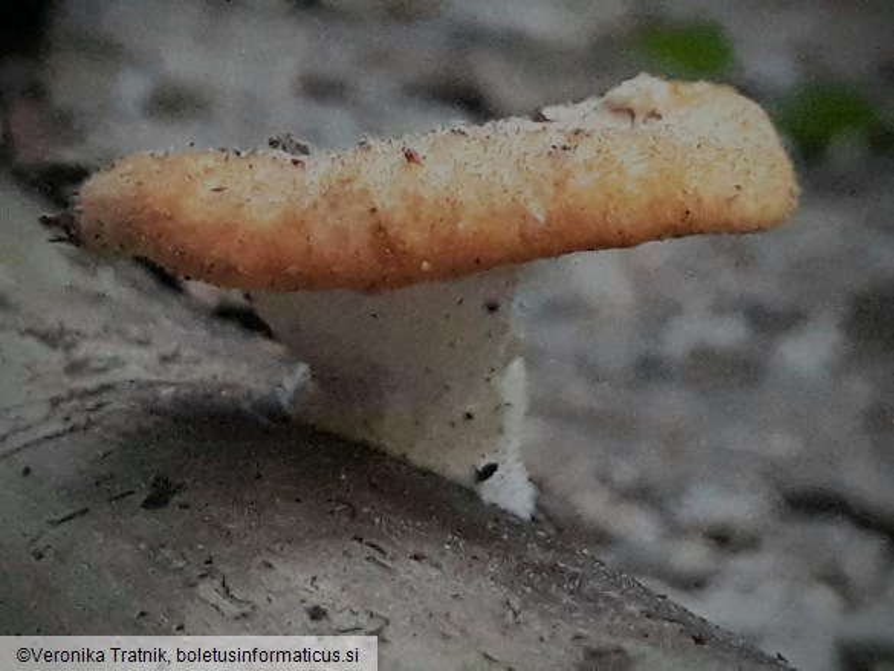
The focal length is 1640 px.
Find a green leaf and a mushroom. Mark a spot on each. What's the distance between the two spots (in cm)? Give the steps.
Green leaf: pixel (685, 49), depth ≈ 23.2 cm
Mushroom: pixel (440, 246), depth ≈ 14.7 cm
Offset across the image ≈ 4.7 cm
Depth offset = 23.2 - 14.7 = 8.5 cm
Total distance = sqrt(offset across the image^2 + depth offset^2) = sqrt(4.7^2 + 8.5^2) = 9.7 cm
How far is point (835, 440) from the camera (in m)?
0.23
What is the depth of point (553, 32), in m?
0.25
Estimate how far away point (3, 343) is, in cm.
17.5
